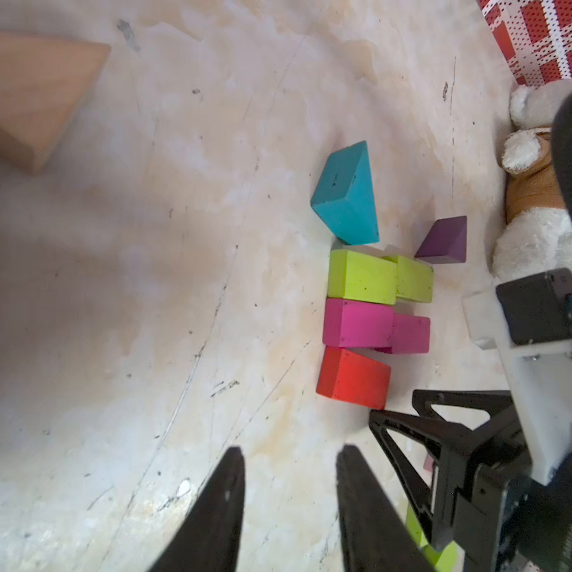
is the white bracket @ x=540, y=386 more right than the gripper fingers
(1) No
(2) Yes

2

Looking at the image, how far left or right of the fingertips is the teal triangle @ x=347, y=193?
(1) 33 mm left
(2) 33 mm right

2

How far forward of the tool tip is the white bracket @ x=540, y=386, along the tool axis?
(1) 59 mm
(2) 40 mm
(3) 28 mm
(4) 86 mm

1

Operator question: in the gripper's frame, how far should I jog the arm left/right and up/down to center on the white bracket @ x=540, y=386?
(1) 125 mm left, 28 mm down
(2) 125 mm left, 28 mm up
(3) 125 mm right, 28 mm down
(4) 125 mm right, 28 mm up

3

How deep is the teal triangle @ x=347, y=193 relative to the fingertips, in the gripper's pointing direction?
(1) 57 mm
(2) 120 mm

2

